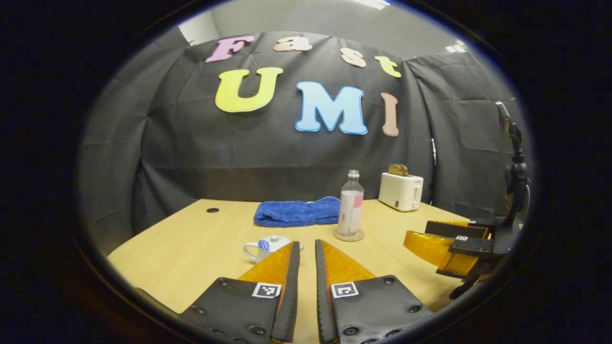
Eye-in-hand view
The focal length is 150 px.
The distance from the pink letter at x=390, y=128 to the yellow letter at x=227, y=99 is 92.0 centimetres.
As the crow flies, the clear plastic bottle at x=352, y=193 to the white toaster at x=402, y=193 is 33.9 centimetres.
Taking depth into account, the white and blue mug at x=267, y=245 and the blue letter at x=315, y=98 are 77.4 centimetres apart.
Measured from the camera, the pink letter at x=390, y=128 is 76.7 centimetres away.
